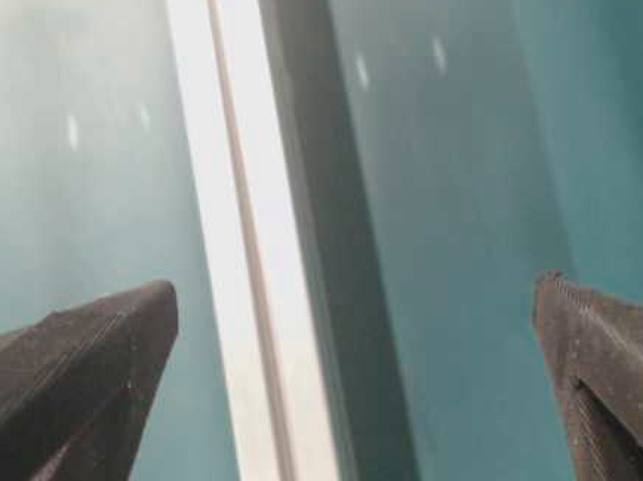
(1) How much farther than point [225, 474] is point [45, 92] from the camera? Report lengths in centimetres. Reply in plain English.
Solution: Looks like 5.3 centimeters.
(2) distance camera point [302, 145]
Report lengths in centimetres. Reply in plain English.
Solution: The camera is 37.1 centimeters from point [302, 145].
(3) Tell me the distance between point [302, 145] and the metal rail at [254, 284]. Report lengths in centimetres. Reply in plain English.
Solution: The distance is about 6.3 centimeters.
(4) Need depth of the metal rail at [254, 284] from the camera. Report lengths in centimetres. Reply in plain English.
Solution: Somewhere near 33.8 centimeters.
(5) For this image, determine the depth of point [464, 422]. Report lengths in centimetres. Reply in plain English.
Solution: The depth is 33.5 centimeters.
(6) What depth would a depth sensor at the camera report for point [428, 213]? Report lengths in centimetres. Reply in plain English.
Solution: I'd estimate 35.8 centimeters.
